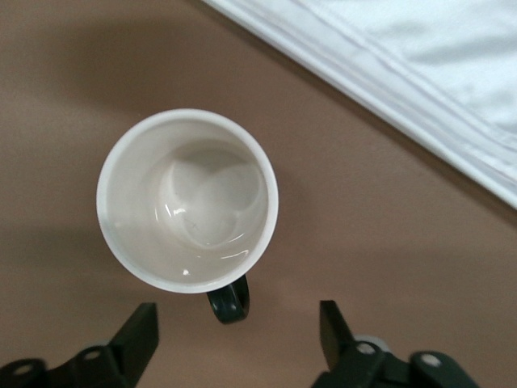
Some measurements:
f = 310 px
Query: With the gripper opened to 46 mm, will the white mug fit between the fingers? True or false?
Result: False
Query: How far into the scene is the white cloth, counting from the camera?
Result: 236 mm
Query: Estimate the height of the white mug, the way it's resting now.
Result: 99 mm
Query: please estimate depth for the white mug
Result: 225 mm
